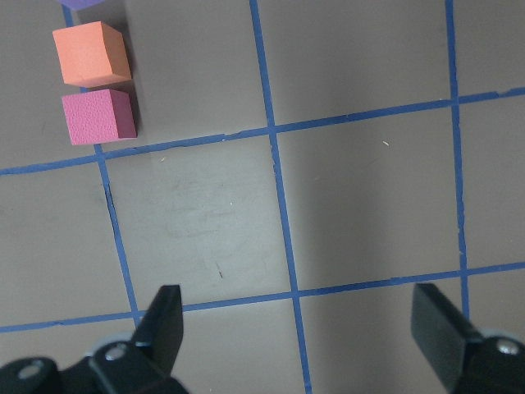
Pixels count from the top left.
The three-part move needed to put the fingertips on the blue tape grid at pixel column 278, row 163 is 0.3 inches left, 0.2 inches up and 14.6 inches forward.
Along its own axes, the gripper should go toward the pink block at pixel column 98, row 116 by 8.8 inches left and 2.7 inches up.
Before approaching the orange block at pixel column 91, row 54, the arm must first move 9.0 inches left and 5.5 inches up.
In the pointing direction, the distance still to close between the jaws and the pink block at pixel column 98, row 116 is 12.5 inches.
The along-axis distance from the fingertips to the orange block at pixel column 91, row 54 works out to 12.7 inches.
